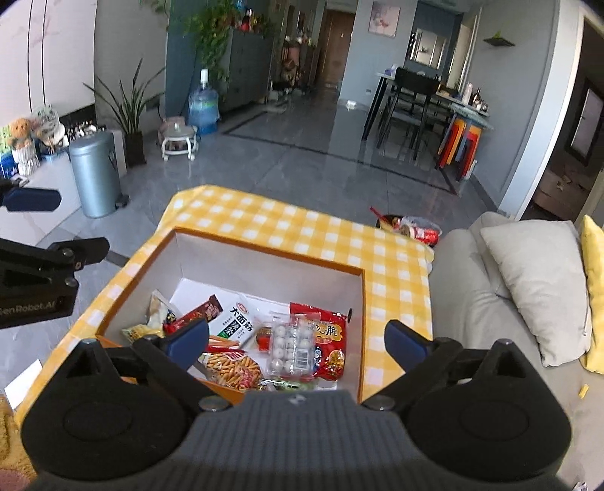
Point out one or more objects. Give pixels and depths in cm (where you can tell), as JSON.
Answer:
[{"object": "white-walled box", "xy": [264, 272], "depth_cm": 42.6}, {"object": "red crisp bag", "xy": [332, 340], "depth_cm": 38.3}, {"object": "dark red bar", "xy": [196, 314]}, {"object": "red packet", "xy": [419, 230], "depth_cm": 92.2}]

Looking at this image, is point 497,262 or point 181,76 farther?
point 181,76

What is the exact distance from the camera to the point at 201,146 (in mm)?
1982

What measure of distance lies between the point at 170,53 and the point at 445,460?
8.436ft

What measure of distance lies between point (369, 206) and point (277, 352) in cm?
144.2

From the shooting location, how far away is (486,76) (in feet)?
6.967

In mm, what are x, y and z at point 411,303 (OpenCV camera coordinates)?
(219, 94, 513)

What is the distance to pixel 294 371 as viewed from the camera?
32.7 cm

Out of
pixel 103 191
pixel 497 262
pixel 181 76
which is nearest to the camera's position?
pixel 497 262

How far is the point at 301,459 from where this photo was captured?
40mm

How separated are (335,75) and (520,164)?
4.235 metres

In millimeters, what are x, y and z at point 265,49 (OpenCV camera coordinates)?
(-382, -2427, 2688)

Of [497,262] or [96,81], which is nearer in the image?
[497,262]

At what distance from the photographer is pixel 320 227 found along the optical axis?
0.648 m

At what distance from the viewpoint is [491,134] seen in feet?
6.741

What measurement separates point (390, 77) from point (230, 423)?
9.655 ft

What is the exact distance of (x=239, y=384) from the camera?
30.0cm

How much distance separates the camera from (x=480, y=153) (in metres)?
2.242
